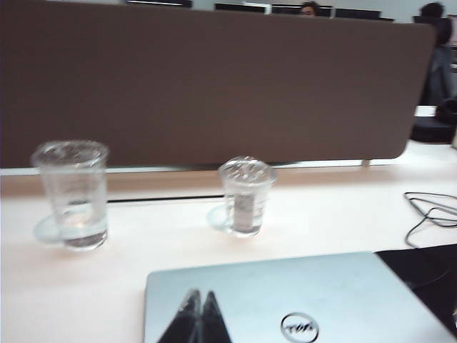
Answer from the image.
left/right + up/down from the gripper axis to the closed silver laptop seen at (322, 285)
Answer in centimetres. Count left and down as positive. [-12, 25]
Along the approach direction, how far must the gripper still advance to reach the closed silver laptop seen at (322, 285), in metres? 0.23
